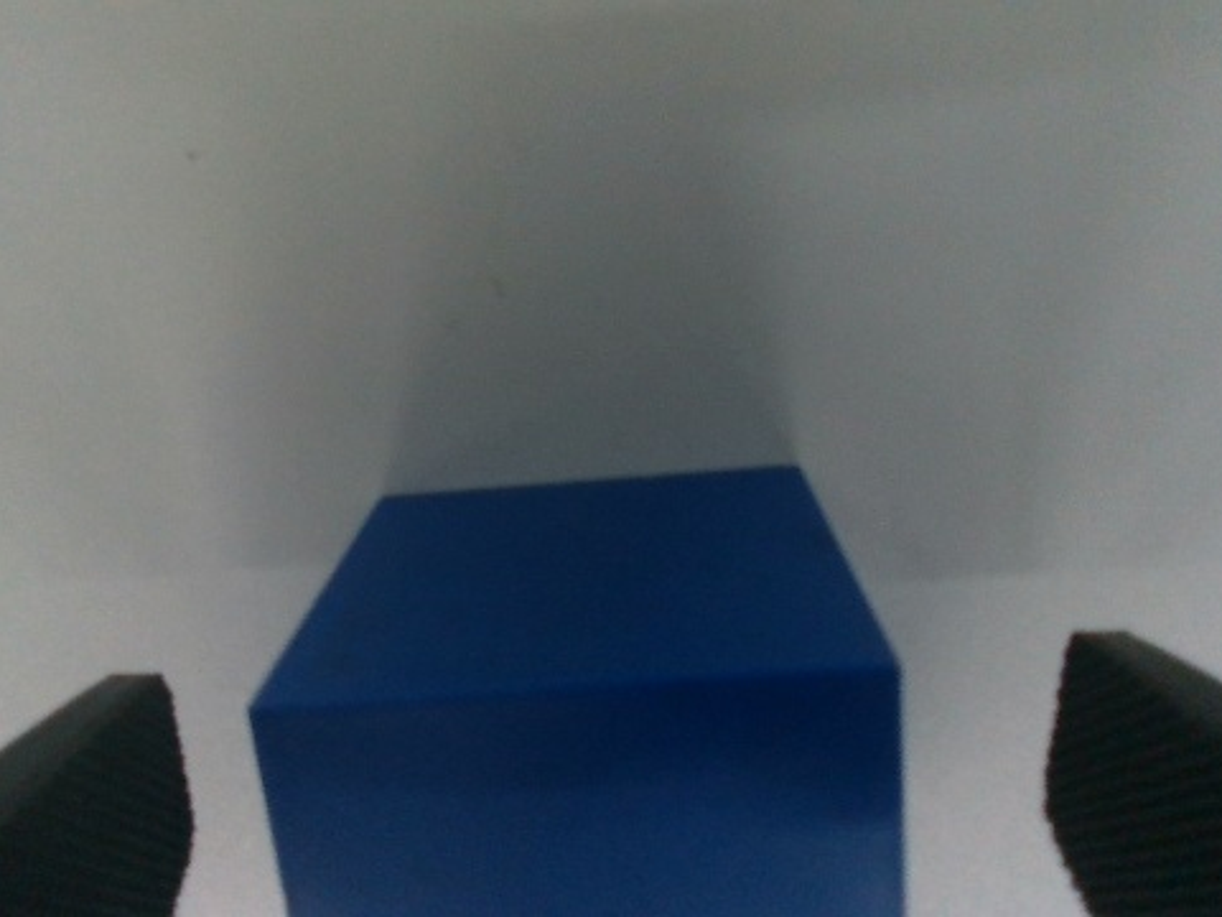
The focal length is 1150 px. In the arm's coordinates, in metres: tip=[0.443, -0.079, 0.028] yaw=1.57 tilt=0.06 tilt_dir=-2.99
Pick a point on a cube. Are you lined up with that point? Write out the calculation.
Cube: pixel (581, 694)
Spot straight below the gripper: (605, 759)
Error right in the picture ~ -0.002 m
Error up in the picture ~ 0.011 m
Picture right, in the arm's axes = (cos(yaw), sin(yaw)) = (cos(1.57), sin(1.57)) = (0.001, 1.000)
Picture up, in the arm's axes = (-sin(yaw), cos(yaw)) = (-1.000, 0.001)
Move = error right * picture right + error up * picture up = -0.002 * (0.001, 1.000) + 0.011 * (-1.000, 0.001) = (-0.011, -0.002) m
New position = tip + move = (0.443, -0.079) + (-0.011, -0.002) = (0.432, -0.081) m
Distance to move = sqrt((-0.011)**2 + (-0.002)**2) = 0.011 m
Lined up (within 0.02 m)? 0.011 < 0.02, so yes
